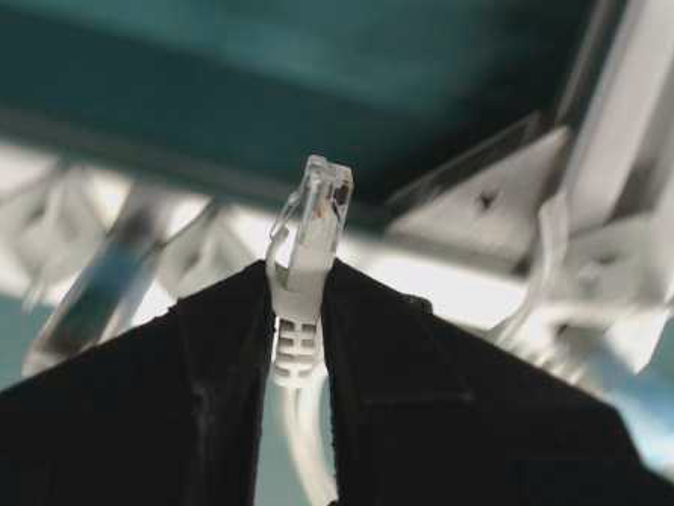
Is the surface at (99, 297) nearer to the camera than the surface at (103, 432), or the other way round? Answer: The surface at (103, 432)
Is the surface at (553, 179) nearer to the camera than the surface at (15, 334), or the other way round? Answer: The surface at (553, 179)
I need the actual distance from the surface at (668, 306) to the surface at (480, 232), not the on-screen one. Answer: 39 mm
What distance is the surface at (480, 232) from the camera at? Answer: 202 mm
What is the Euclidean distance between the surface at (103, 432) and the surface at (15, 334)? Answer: 164 mm
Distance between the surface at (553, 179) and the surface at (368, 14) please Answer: 54 mm
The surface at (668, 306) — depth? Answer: 194 mm
